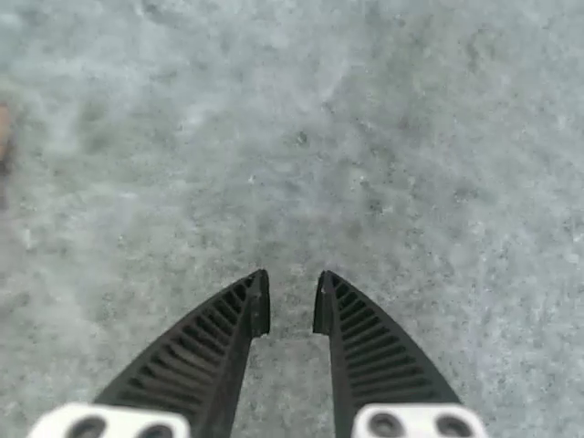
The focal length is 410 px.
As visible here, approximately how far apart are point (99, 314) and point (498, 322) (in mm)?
136

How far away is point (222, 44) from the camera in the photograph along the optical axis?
139 mm

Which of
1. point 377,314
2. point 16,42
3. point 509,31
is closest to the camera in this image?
point 377,314

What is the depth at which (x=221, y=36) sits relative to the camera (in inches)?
5.49

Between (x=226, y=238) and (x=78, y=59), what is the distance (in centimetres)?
7.4

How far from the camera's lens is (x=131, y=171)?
5.25 inches

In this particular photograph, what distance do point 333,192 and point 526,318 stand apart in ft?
0.277

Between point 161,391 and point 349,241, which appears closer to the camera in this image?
point 161,391

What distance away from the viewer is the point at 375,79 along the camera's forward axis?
0.480 feet

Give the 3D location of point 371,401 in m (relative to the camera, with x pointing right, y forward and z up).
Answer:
(0.014, 0.081, -0.036)

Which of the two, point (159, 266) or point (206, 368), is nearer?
point (206, 368)

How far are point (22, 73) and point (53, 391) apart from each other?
0.100 meters

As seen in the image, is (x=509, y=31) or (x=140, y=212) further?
(x=509, y=31)

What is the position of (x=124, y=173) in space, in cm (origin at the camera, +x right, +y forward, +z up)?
(-5.7, 13.3, 1.5)

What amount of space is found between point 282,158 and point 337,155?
1.9cm

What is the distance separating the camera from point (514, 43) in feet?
0.509

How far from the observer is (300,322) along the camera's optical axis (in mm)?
138

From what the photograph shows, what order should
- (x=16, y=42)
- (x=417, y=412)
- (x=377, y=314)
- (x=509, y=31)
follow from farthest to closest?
1. (x=509, y=31)
2. (x=16, y=42)
3. (x=377, y=314)
4. (x=417, y=412)

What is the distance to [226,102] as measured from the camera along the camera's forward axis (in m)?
0.139

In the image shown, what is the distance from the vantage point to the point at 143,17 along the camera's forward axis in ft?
0.447

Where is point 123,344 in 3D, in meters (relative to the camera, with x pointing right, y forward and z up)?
(-0.056, 0.131, -0.040)

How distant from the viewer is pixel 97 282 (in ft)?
0.429

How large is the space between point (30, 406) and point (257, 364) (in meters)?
0.071
